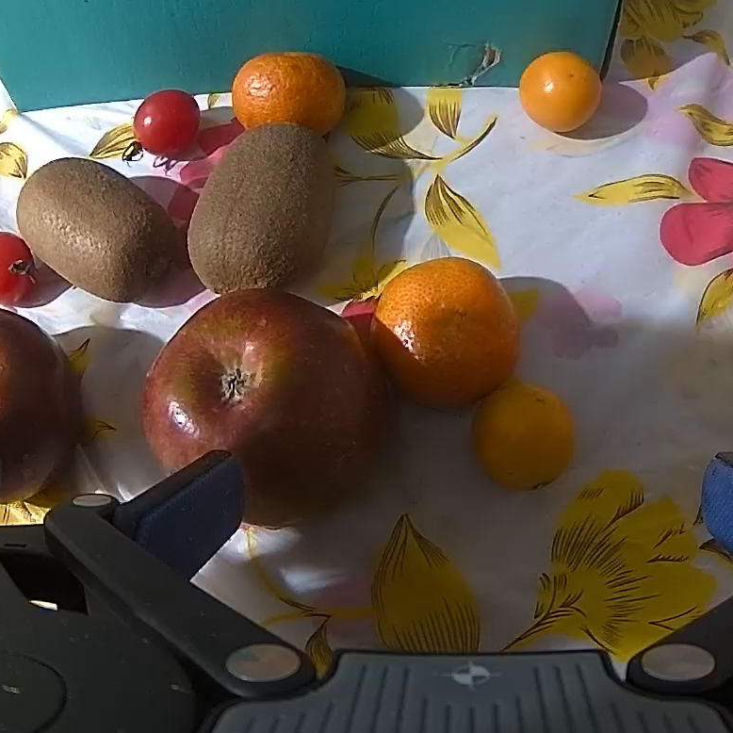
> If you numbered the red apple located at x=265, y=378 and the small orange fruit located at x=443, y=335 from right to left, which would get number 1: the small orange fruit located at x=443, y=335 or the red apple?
The small orange fruit
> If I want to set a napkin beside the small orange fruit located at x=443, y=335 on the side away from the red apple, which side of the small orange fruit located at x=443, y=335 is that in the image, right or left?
Right
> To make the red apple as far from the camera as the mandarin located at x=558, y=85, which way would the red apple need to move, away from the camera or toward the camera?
Away from the camera
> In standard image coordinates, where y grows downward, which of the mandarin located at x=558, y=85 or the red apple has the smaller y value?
The mandarin
